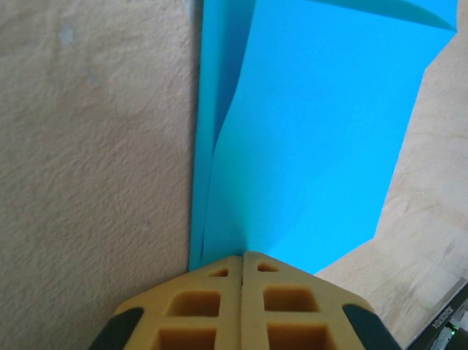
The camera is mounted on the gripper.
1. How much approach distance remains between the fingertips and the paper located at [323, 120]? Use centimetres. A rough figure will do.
2 centimetres
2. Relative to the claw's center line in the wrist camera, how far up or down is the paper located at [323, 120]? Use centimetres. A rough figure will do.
up 4 centimetres
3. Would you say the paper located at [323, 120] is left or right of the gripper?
right
